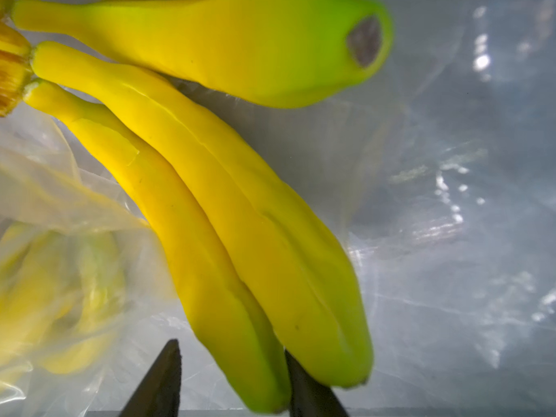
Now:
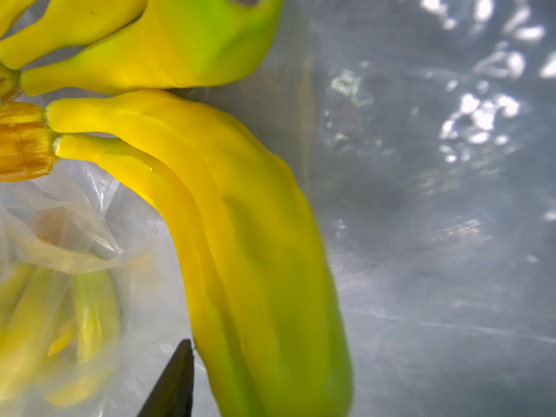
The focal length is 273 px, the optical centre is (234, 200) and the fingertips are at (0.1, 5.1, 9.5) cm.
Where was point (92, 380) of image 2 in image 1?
[93, 350]
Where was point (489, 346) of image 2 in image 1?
[510, 335]
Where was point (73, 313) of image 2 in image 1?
[77, 280]
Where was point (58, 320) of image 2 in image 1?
[64, 287]
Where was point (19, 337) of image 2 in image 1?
[25, 304]
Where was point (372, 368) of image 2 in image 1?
[389, 350]
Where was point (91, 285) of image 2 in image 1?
[97, 251]
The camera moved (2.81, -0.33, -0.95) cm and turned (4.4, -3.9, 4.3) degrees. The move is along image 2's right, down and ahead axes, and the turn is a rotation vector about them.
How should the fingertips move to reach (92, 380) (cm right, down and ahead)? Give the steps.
In image 1: (93, 350)
Lens distortion: small
Without the rotation = (93, 350) rotated by (-4.4, 3.9, -4.3) degrees = (122, 383)
Disparity in x = 122 - 92 = 30 px
Pixels from centre = 122 - 234 = -112 px
Depth = (focal length * move right - pixels from centre * move ahead) / disparity = (273 * 2.81 - (-112) * (-0.95)) / 30 = (767.13 - 106.4) / 30 = 660.73 / 30 = 22.0 cm
Right of the camera ~ -11.4 cm
Down from the camera ~ 13.6 cm
Offset = (right, down, depth) - fingertips = (-11.4, 13.6, 22.0) - (0.1, 5.1, 9.5) = (-11.5, 8.5, 12.5) cm
If I closed now, would that point be between the fingertips? no
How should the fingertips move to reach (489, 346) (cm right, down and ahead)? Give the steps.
In image 1: (510, 335)
Lens distortion: small
Without the rotation = (510, 335) rotated by (-4.4, 3.9, -4.3) degrees = (575, 350)
Disparity in x = 575 - 489 = 86 px
Pixels from centre = 575 - 234 = 341 px
Depth = (focal length * move right - pixels from centre * move ahead) / disparity = (273 * 2.81 - 341 * (-0.95)) / 86 = (767.13 - (-323.95)) / 86 = 1091.08 / 86 = 12.7 cm
Right of the camera ~ 12.0 cm
Down from the camera ~ 6.4 cm
Offset = (right, down, depth) - fingertips = (12.0, 6.4, 12.7) - (0.1, 5.1, 9.5) = (11.9, 1.3, 3.2) cm
If I closed now, would that point be between the fingertips? no
